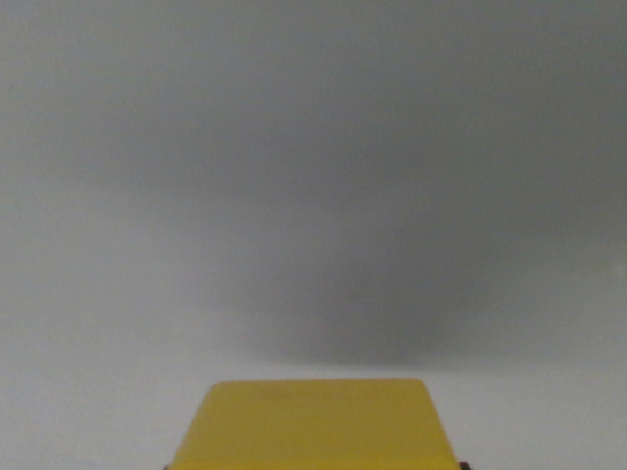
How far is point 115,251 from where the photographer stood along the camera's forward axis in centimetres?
20.7

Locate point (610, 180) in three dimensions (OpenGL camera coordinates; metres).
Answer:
(0.084, 0.015, -0.200)

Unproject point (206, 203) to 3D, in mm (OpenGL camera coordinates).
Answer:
(-31, 9, -205)

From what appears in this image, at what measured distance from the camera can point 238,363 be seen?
21.0 centimetres

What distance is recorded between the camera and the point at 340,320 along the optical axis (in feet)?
0.682

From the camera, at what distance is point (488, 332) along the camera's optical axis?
20.7 cm

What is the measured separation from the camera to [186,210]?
0.205 m

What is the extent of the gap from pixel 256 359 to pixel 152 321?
0.033 metres

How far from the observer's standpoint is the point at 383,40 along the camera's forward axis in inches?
7.78

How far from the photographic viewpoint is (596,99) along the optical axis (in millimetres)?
198

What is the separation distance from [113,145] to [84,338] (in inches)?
2.27

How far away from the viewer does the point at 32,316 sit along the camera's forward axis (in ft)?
0.690

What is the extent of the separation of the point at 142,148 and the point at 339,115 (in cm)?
5.7

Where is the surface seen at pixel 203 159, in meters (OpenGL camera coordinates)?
(-0.032, 0.022, -0.203)

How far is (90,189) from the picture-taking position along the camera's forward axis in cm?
20.5

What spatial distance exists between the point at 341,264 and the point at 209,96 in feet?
0.201

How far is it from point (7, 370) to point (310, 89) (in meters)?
0.123

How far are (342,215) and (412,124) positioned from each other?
0.106 ft
